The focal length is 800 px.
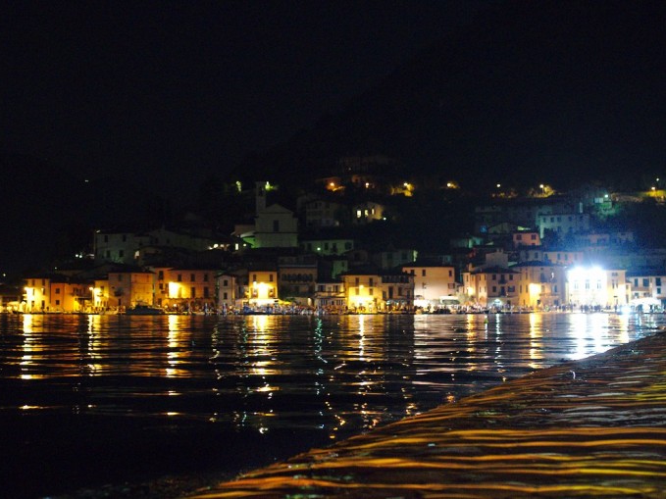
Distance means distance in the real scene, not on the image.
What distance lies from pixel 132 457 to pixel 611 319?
68748 mm

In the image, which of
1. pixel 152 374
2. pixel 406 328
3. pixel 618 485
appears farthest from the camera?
pixel 406 328

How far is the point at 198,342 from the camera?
3670 centimetres

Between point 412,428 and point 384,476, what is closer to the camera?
point 384,476

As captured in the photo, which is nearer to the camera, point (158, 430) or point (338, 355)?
point (158, 430)

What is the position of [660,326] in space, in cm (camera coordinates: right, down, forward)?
(2090, 497, 5271)

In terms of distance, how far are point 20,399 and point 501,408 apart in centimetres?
992

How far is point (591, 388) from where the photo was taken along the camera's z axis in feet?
36.6

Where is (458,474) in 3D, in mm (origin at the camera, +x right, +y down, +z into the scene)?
(845, 1528, 5471)

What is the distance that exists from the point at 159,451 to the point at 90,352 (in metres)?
20.4

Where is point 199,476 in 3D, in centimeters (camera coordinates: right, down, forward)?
(-146, 249, 863)

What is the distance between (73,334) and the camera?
149 ft

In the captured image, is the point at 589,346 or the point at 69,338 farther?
the point at 69,338

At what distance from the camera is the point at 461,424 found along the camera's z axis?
7993 millimetres

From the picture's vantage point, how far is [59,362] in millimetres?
24359

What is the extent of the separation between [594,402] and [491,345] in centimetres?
2388

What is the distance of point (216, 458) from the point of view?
31.7 feet

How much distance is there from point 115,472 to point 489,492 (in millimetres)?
5433

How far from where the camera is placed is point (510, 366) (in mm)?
22148

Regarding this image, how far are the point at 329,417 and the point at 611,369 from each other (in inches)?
212

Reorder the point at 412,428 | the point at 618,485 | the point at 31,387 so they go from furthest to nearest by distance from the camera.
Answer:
1. the point at 31,387
2. the point at 412,428
3. the point at 618,485

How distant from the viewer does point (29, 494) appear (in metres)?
8.05

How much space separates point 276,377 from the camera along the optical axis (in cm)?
1940
